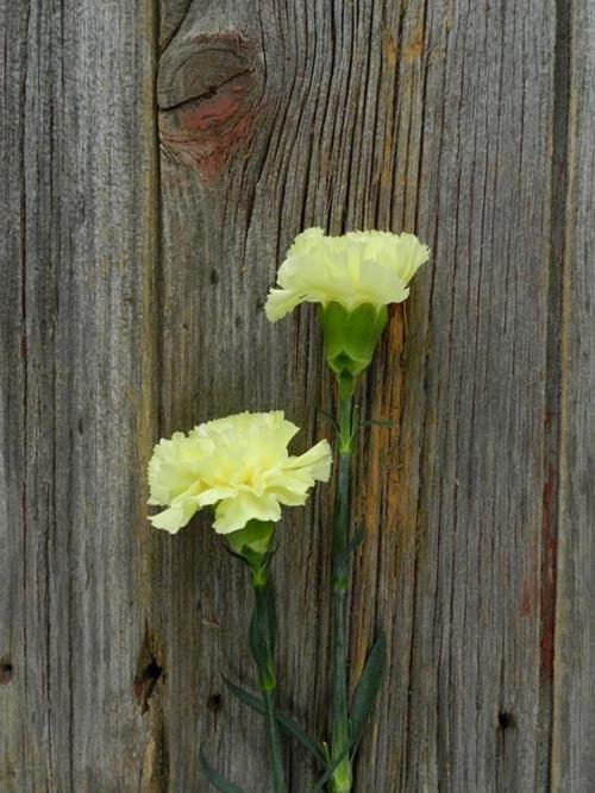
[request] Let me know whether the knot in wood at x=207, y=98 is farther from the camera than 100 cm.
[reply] no
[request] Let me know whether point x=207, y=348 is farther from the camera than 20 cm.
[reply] yes
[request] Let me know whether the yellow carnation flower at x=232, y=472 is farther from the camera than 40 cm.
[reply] yes
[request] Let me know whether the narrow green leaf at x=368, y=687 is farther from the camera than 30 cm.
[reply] yes
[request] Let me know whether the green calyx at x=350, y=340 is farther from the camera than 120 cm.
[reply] no
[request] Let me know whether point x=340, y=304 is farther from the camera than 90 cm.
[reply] no
